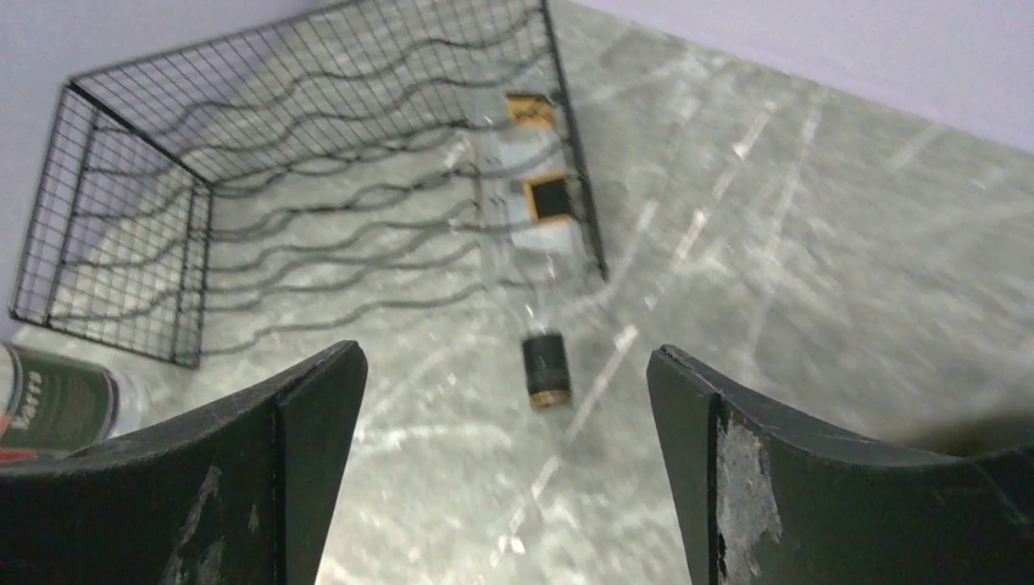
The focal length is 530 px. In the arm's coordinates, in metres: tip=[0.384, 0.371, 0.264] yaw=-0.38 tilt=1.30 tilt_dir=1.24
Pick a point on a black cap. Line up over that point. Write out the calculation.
Black cap: at (548, 372)
Spot straight below the gripper: (582, 460)
Offset right in the picture ≈ -0.015 m
Offset up in the picture ≈ 0.047 m
Picture right, in the arm's axes = (cos(yaw), sin(yaw)) = (cos(-0.38), sin(-0.38)) = (0.929, -0.371)
Picture up, in the arm's axes = (-sin(yaw), cos(yaw)) = (0.371, 0.929)
Move = offset right × picture right + offset up × picture up = -0.015 × (0.929, -0.371) + 0.047 × (0.371, 0.929) = (0.004, 0.049) m
Goal = tip + move = (0.384, 0.371) + (0.004, 0.049) = (0.388, 0.420) m
Distance to move = √(0.004² + 0.049²) = 0.049 m
Lined up to begin with (within 0.02 m)? 0.049 ≥ 0.02, so no
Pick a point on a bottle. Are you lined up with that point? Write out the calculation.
Bottle: at (73, 402)
Spot straight below the gripper: (582, 460)
Offset right in the picture ≈ -0.367 m
Offset up in the picture ≈ 0.037 m
Picture right, in the arm's axes = (cos(yaw), sin(yaw)) = (cos(-0.38), sin(-0.38)) = (0.929, -0.371)
Picture up, in the arm's axes = (-sin(yaw), cos(yaw)) = (0.371, 0.929)
Move = offset right × picture right + offset up × picture up = -0.367 × (0.929, -0.371) + 0.037 × (0.371, 0.929) = (-0.327, 0.171) m
Goal = tip + move = (0.384, 0.371) + (-0.327, 0.171) = (0.057, 0.542) m
Distance to move = √((-0.327)² + 0.171²) = 0.369 m
Lined up (within 0.02 m)? 0.369 ≥ 0.02, so no
